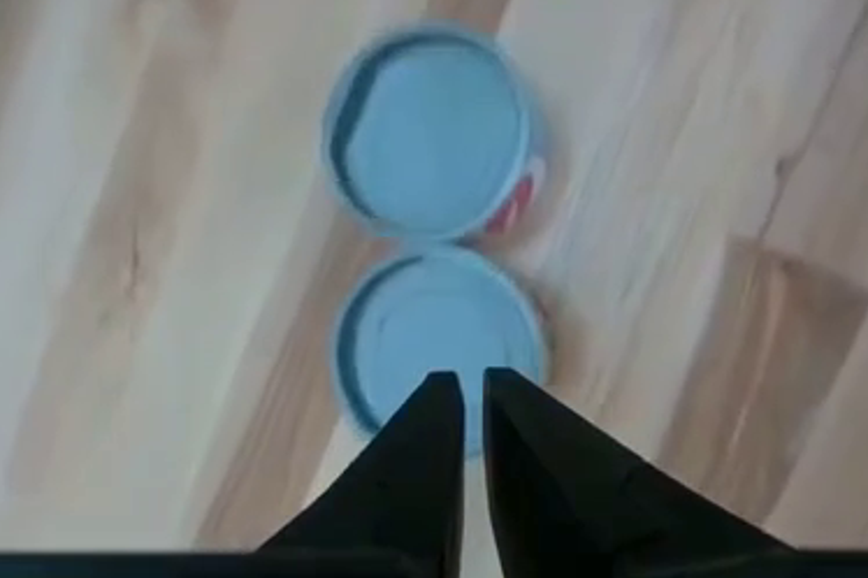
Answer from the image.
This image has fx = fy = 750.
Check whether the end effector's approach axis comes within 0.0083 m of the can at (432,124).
no

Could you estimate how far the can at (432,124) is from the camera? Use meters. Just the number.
0.230

